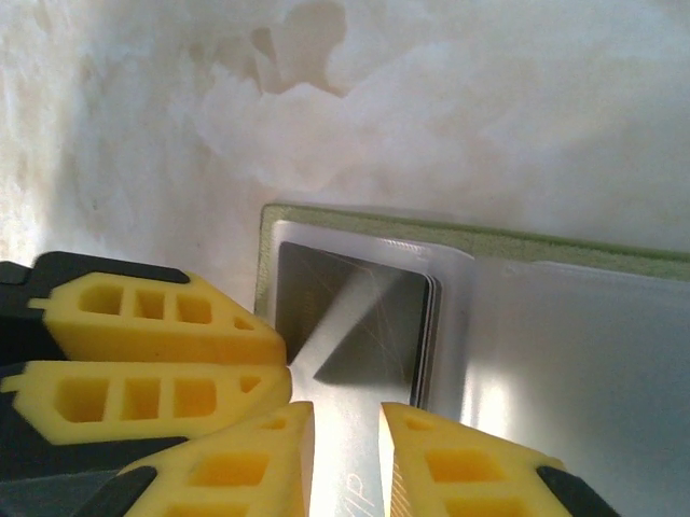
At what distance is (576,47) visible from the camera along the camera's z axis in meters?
0.085

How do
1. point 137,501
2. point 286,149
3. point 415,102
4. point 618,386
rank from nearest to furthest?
point 137,501 → point 618,386 → point 415,102 → point 286,149

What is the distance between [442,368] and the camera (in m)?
0.110

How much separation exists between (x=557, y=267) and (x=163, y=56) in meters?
0.169

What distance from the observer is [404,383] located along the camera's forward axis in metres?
0.114

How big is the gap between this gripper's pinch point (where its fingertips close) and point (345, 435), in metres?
0.040

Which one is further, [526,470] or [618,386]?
[618,386]

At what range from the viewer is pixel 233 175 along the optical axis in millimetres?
153

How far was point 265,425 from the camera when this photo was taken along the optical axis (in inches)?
3.08

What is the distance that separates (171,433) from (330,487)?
6.5 cm

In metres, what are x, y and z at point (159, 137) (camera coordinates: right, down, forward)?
(-0.080, -0.054, 0.180)

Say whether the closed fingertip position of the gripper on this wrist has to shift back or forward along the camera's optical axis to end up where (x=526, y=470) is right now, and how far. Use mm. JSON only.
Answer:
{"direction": "back", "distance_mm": 31}

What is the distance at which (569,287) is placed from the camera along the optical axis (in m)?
0.090

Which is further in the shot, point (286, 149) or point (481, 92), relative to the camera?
point (286, 149)

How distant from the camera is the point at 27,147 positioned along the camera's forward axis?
27.6cm

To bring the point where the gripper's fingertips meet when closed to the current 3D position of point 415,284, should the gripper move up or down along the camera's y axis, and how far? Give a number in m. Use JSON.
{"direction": "up", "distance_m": 0.030}

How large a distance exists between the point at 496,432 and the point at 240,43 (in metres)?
0.143

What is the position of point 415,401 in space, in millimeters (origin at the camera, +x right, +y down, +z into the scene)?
(19, 36, 111)

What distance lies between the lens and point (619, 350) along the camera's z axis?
0.085m

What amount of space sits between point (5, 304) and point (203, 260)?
76 mm

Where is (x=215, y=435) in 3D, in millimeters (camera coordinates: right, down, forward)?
(-23, 30, 74)

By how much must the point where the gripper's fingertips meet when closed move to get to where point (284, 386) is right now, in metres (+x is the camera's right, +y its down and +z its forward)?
(-0.017, -0.001, 0.023)

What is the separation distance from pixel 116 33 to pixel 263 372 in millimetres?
176

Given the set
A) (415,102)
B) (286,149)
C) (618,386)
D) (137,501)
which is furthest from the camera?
(286,149)

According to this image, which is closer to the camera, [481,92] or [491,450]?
[491,450]

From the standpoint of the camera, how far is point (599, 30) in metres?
0.082

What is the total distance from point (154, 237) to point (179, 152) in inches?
1.67
